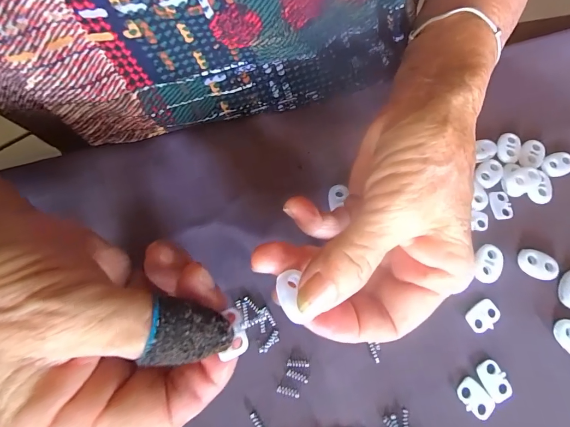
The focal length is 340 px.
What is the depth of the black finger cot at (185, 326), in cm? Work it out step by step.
Edges: (149, 333), (234, 333)
Real span ≈ 3.2 cm
Span in pixels = 234 - 149 = 85 px
Distance from the camera = focal length × real span / span in pixels = 340 × 3.2 / 85 = 12.8 cm
